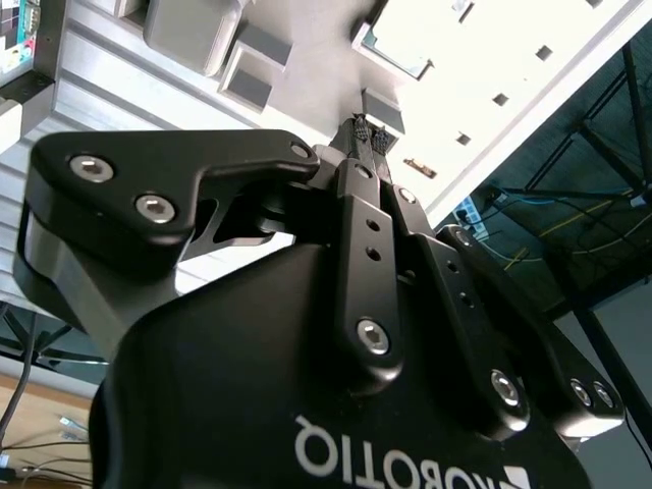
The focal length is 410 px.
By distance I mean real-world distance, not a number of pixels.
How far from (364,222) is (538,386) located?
0.188 ft

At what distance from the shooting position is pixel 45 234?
81 millimetres

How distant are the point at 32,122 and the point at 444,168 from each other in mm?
321

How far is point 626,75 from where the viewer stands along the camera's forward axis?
1.009 m

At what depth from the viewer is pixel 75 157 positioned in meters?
0.079

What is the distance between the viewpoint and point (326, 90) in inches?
11.85

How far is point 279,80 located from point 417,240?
0.748 ft

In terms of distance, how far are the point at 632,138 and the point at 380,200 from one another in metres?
1.367

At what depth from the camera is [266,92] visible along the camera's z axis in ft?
0.962

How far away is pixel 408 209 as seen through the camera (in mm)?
129

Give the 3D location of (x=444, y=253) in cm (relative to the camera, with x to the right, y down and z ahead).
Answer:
(3.2, 0.3, 10.8)

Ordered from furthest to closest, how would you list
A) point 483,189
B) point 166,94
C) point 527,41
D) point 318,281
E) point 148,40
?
point 483,189
point 166,94
point 527,41
point 148,40
point 318,281

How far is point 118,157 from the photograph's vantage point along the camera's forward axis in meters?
0.084

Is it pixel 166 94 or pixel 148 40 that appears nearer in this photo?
pixel 148 40

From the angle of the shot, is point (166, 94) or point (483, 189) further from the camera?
point (483, 189)

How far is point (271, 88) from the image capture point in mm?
299

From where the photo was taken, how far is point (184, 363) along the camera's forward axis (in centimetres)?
6.0

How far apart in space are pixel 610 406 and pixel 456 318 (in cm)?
4.4

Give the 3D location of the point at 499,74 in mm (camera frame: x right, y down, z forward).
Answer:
(129, -124, 295)

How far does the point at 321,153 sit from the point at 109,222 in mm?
85

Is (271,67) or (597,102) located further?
(597,102)

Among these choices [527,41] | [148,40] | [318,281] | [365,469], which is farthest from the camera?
[527,41]

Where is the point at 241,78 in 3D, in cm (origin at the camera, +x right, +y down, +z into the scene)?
(-5.8, -11.7, 28.6)
